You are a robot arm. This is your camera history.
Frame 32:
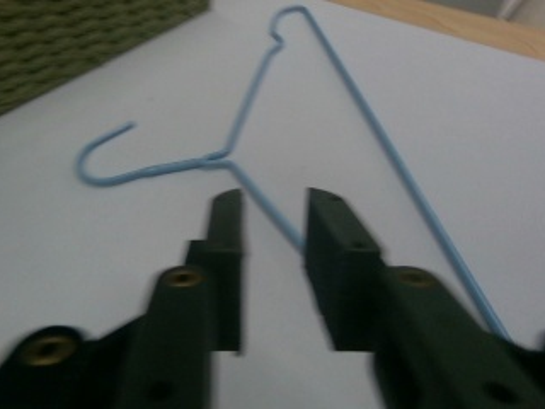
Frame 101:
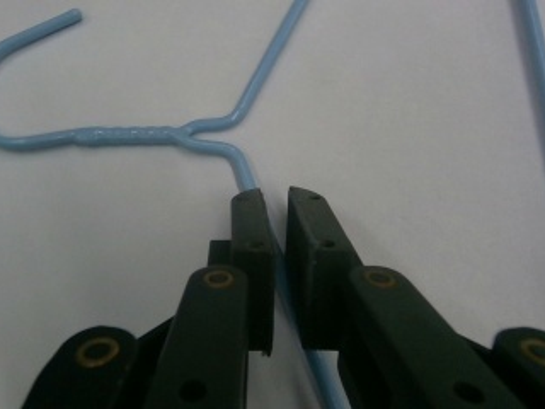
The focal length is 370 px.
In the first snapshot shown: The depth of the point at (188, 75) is 29.7 cm.
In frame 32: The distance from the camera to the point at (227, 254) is 7.6 cm.
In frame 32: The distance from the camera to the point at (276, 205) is 21.1 cm.
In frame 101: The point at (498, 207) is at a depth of 11.7 cm.
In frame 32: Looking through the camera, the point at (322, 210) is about 8.6 cm away.
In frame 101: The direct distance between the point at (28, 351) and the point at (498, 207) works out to 14.7 cm.
